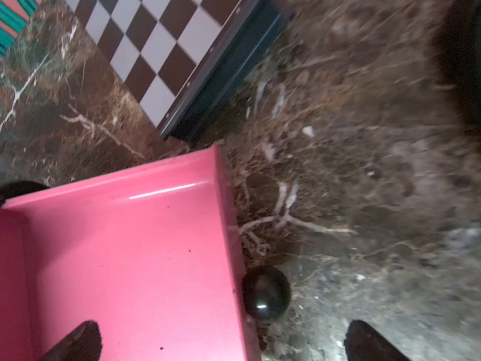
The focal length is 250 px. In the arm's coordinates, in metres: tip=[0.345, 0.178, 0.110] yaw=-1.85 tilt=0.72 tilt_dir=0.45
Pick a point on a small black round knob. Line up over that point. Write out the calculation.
Small black round knob: pixel (266, 285)
Spot straight below the gripper: (268, 293)
Gap right in the picture ~ -0.001 m
Gap up in the picture ~ 0.004 m
Picture right, in the arm's axes = (cos(yaw), sin(yaw)) = (cos(-1.85), sin(-1.85)) = (-0.276, -0.961)
Picture up, in the arm's axes = (-sin(yaw), cos(yaw)) = (0.961, -0.276)
Move = gap right * picture right + gap up * picture up = -0.001 * (-0.276, -0.961) + 0.004 * (0.961, -0.276) = (0.004, 0.000) m
New position = tip + move = (0.345, 0.178) + (0.004, 0.000) = (0.349, 0.178) m
Distance to move = sqrt(0.004**2 + 0.000**2) = 0.004 m
Lined up already (within 0.02 m)? 0.004 < 0.02, so yes
